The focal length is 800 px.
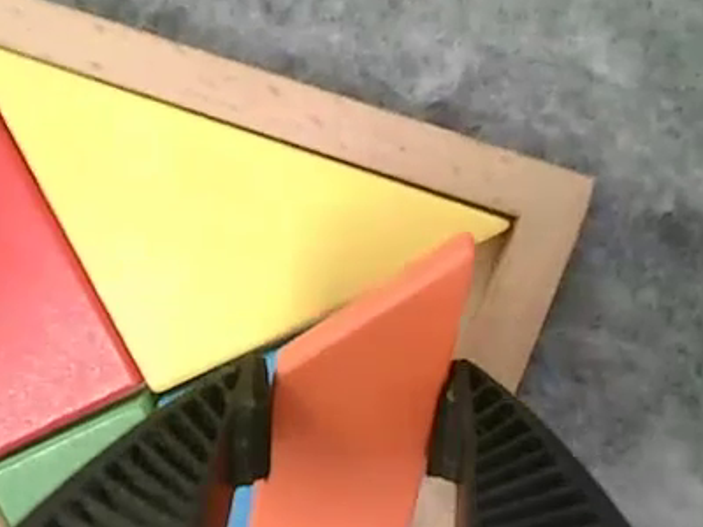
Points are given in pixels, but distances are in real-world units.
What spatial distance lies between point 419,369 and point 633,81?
0.064m

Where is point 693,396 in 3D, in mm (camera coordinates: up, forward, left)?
(-24, 151, -62)

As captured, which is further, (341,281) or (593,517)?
(341,281)

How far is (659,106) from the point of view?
14.1cm

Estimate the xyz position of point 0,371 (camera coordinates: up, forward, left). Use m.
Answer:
(-0.020, 0.148, 0.066)

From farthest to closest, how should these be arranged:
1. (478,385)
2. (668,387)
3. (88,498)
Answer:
(668,387) → (478,385) → (88,498)

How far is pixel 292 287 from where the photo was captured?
0.142 metres

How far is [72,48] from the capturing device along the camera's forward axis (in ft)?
0.452

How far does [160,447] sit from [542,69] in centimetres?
8.9

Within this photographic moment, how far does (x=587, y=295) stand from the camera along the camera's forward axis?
0.148m

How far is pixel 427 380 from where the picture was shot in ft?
0.402

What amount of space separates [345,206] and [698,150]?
2.43 inches

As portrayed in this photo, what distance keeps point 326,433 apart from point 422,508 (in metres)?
0.040

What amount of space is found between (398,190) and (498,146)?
0.021 metres

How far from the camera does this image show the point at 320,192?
0.453 feet

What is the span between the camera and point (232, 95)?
0.455 feet

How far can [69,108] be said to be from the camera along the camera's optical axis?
0.452ft

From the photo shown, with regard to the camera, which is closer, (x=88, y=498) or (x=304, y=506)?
(x=88, y=498)

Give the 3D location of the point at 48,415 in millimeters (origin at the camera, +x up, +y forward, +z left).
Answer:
(-29, 149, 57)

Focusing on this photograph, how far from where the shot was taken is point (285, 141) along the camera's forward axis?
5.44 inches

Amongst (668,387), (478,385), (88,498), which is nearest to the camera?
(88,498)

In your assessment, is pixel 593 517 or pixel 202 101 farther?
pixel 202 101
